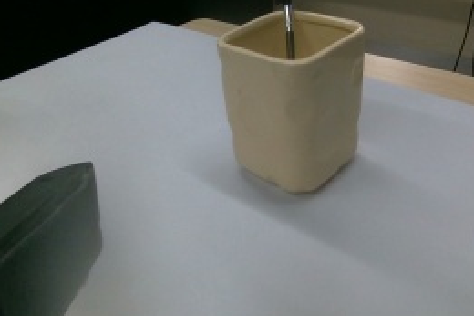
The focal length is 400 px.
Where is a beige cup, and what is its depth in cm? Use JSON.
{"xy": [292, 99], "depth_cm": 24.2}
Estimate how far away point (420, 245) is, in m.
0.25
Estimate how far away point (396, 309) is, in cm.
21.5
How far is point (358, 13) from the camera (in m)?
1.57
